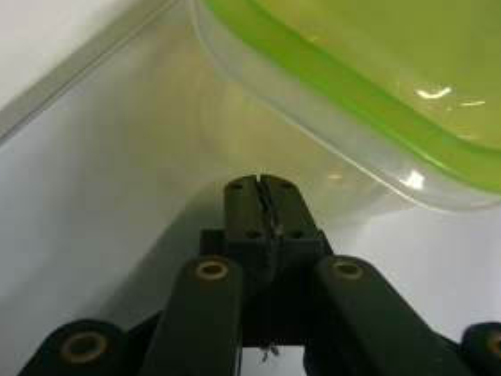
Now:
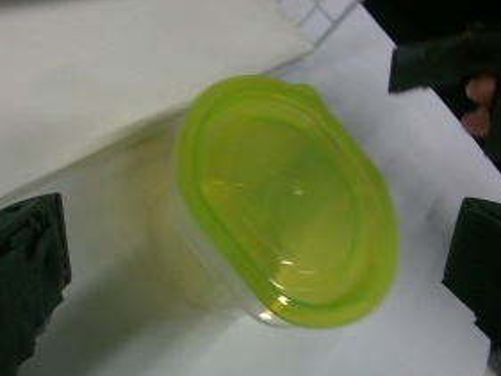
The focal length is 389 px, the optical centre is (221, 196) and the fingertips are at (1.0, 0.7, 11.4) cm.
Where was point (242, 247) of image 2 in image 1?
[347, 65]
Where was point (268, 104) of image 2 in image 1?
out of view
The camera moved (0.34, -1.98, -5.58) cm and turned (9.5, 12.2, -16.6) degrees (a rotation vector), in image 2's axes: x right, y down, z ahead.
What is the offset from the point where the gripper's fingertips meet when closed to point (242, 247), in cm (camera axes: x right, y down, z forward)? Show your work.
Match in image 1: (347, 65)
Lens distortion: small
With the camera's turn undone = (347, 65) rotated by (-9.5, -12.2, 16.6) degrees = (279, 164)
Shift in y = 164 - 247 = -83 px
Pixels from centre = 164 - 196 = -32 px
Depth = (focal length × move down - pixels from centre × move ahead) / shift = (389 × (-1.98) - (-32) × (-5.58)) / (-83) = (-770.22 - 178.56) / (-83) = -948.78 / (-83) = 11.4 cm
Right of the camera = (x - centre x) × depth / focal length = (242 - 221) × 11.4 / 389 = 0.6 cm
Down from the camera = (y - centre y) × depth / focal length = (247 - 196) × 11.4 / 389 = 1.5 cm
Offset = (right, down, depth) - fingertips = (0.6, 1.5, 11.4) - (1.0, 0.7, 11.4) = (-0.4, 0.8, 0.0) cm
Between the fingers? yes
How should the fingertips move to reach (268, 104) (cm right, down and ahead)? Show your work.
Match in image 1: out of view, so can't triangulate
Estimated depth ≈ 16.5 cm
Right of the camera = (x - centre x) × depth / focal length = (268 - 221) × 16.5 / 389 = 2.0 cm
Down from the camera = (y - centre y) × depth / focal length = (104 - 196) × 16.5 / 389 = -3.9 cm
Offset = (right, down, depth) - fingertips = (2.0, -3.9, 16.5) - (1.0, 0.7, 11.4) = (1.0, -4.6, 5.1) cm
Between the fingers? no
